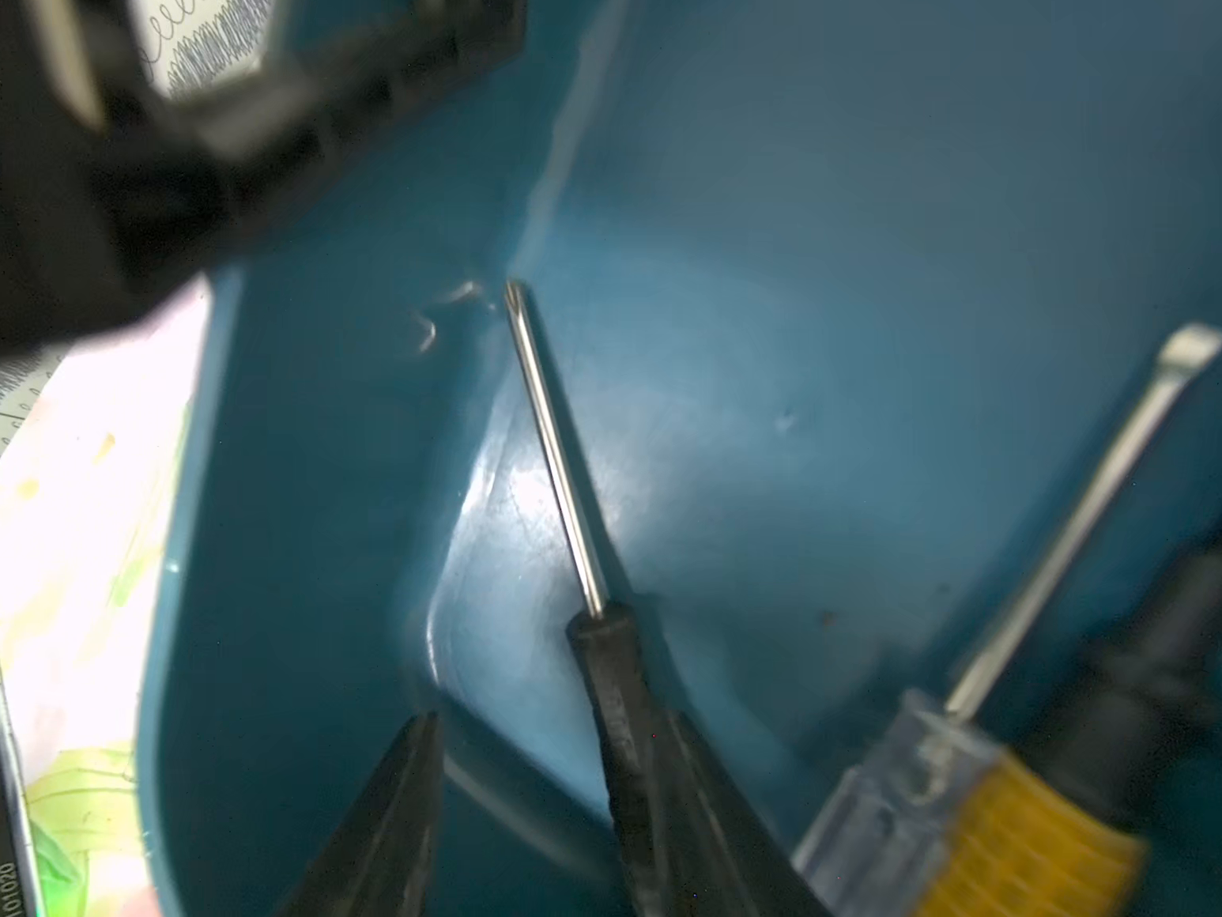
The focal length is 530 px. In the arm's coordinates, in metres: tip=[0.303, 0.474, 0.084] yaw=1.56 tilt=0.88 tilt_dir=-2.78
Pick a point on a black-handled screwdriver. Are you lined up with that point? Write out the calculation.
Black-handled screwdriver: at (611, 696)
Where the gripper would land if it went straight down: (589, 725)
Gap right in the picture ≈ 0.006 m
Gap up in the picture ≈ 0.006 m
Picture right, in the arm's axes = (cos(yaw), sin(yaw)) = (cos(1.56), sin(1.56)) = (0.011, 1.000)
Picture up, in the arm's axes = (-sin(yaw), cos(yaw)) = (-1.000, 0.011)
Move = gap right × picture right + gap up × picture up = 0.006 × (0.011, 1.000) + 0.006 × (-1.000, 0.011) = (-0.006, 0.006) m
Target = tip + move = (0.303, 0.474) + (-0.006, 0.006) = (0.297, 0.480) m
Length of the move = √((-0.006)² + 0.006²) = 0.008 m
Lined up (within 0.02 m)? 0.008 < 0.02, so yes
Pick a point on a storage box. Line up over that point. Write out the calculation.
Storage box: at (937, 181)
Where the gripper would land if it went straight down: (589, 725)
Gap right in the picture ≈ 0.078 m
Gap up in the picture ≈ 0.091 m
Picture right, in the arm's axes = (cos(yaw), sin(yaw)) = (cos(1.56), sin(1.56)) = (0.011, 1.000)
Picture up, in the arm's axes = (-sin(yaw), cos(yaw)) = (-1.000, 0.011)
Move = gap right × picture right + gap up × picture up = 0.078 × (0.011, 1.000) + 0.091 × (-1.000, 0.011) = (-0.090, 0.079) m
Target = tip + move = (0.303, 0.474) + (-0.090, 0.079) = (0.213, 0.553) m
Length of the move = √((-0.090)² + 0.079²) = 0.120 m
Lined up already (within 0.02 m)? 0.120 ≥ 0.02, so no
